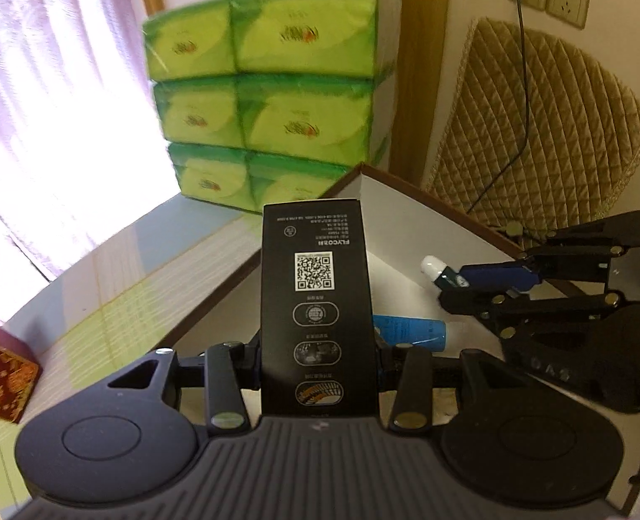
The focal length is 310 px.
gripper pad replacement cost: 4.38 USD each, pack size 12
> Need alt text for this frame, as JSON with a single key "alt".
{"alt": "A robot gripper holding a black box with a QR code, with stacked green packs and a bright window behind"}
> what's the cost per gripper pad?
4.38 USD each
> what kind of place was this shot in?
It looks like a room indoors, with a tabletop next to a bright curtained window.
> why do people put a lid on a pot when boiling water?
A lid traps heat and steam, so the water boils faster and uses less energy.
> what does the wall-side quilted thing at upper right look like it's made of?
It looks like a quilted beige fabric with a diamond stitch pattern.
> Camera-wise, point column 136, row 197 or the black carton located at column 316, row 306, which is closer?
The black carton located at column 316, row 306.
